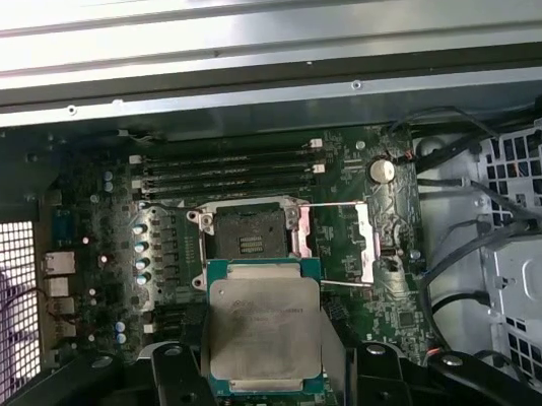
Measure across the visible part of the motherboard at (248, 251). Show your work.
Physical size ≈ 30.0 cm
Endpoints: (45, 262), (421, 243)
Apparent size = √((421 - 45)² + (262 - 243)²) = 376 px
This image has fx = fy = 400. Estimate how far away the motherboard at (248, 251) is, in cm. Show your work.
Distance = focal length · physical size / apparent size = 400 · 30.0 / 376 = 31.9 cm
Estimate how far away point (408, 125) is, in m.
0.34
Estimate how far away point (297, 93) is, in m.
0.19
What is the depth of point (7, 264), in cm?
26.8
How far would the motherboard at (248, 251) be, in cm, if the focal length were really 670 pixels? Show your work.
Distance = focal length · physical size / apparent size = 670 · 30.0 / 376 = 53.5 cm
